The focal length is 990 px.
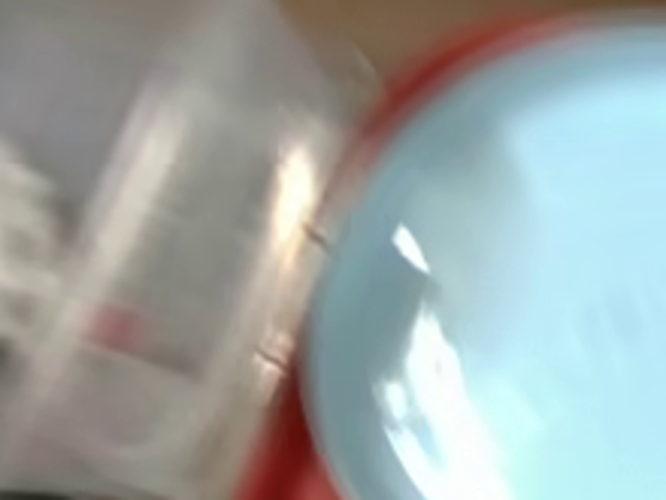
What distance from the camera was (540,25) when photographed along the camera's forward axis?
1.120 ft

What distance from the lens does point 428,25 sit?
36.8cm

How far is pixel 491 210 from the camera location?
32.2cm

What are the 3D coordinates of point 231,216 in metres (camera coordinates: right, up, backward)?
(-0.031, 0.010, -0.303)

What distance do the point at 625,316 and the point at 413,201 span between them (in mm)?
79

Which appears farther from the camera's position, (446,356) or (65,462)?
(446,356)

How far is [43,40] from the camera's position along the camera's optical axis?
45.3 centimetres

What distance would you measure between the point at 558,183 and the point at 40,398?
17.0 cm

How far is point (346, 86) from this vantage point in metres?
0.362

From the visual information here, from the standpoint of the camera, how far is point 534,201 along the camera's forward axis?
318mm

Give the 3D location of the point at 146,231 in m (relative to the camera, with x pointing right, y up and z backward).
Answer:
(-0.050, 0.005, -0.268)

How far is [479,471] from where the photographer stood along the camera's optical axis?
0.296m

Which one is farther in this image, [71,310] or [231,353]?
[231,353]

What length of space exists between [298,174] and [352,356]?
0.209ft

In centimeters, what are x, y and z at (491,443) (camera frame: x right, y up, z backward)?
(4.8, -5.8, -29.8)

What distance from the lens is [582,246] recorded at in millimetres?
306

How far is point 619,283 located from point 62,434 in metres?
0.168

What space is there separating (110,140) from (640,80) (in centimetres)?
21.7

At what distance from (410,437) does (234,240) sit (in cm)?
8.2

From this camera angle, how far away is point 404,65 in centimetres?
36.5
